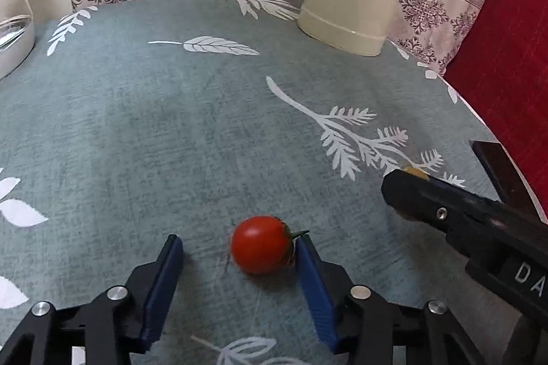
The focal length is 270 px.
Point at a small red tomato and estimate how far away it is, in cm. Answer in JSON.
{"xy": [262, 241], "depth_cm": 10.9}
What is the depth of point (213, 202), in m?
0.143
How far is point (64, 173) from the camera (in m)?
0.143
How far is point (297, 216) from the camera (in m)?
0.142
